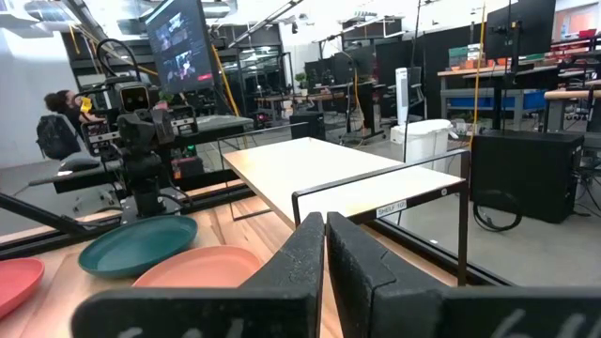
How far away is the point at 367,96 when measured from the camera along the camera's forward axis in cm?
431.1

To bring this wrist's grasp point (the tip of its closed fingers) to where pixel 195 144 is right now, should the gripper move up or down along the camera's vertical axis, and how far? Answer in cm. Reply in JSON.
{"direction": "up", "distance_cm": 12.5}

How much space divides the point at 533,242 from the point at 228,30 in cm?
490.6

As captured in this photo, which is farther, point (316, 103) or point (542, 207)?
point (316, 103)

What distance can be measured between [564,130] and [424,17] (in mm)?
3461

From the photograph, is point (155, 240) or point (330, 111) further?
point (330, 111)

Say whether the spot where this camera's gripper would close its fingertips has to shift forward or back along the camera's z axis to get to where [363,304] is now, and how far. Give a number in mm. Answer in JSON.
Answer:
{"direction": "back", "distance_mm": 46}

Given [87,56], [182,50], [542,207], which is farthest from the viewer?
[87,56]

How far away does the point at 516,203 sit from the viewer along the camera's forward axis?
1934 millimetres

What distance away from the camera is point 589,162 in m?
2.088

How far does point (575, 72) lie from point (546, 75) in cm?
24.1

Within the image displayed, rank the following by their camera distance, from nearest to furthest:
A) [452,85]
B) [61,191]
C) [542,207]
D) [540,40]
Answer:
[61,191] → [542,207] → [540,40] → [452,85]

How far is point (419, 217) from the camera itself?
2.261m

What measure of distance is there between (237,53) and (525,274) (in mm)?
4754

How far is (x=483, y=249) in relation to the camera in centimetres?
174.9

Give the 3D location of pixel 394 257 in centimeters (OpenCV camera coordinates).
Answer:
(2.2, 2.0, 7.0)

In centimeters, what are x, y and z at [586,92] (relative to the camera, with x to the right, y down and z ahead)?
(175.9, -48.1, 183.8)

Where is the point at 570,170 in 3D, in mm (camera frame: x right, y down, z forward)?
(1627, -5, 1797)

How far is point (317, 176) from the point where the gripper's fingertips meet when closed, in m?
0.294

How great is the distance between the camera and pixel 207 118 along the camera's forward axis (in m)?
1.361

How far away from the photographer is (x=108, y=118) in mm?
584

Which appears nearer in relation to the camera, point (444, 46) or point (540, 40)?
point (540, 40)

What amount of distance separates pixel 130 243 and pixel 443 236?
190.0cm

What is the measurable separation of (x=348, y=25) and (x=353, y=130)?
6.010 ft

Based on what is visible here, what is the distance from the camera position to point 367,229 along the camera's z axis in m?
0.559

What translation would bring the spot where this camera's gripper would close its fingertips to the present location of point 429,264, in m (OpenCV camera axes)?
(0.176, 0.114, 0.321)

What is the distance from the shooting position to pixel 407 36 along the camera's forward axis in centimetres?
477.4
